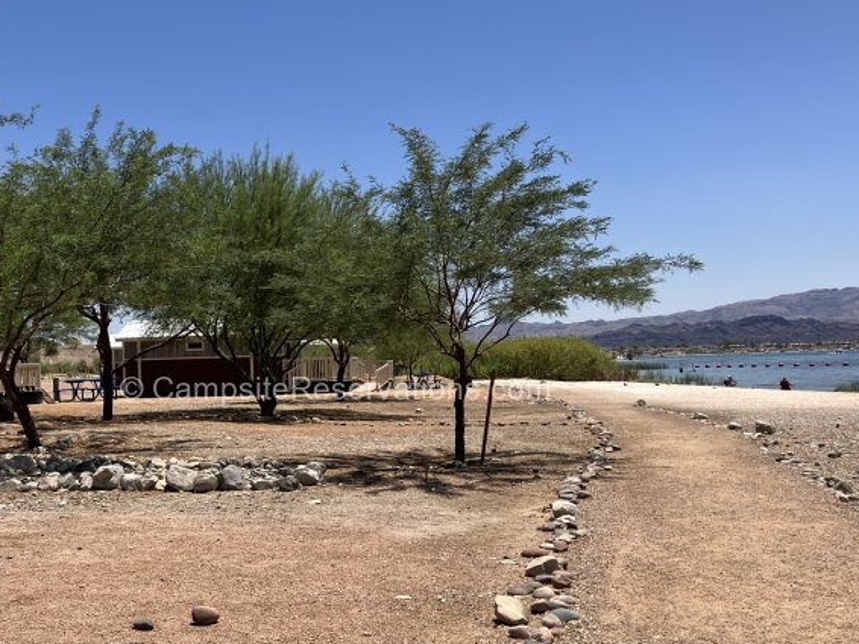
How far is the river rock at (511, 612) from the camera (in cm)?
563.7
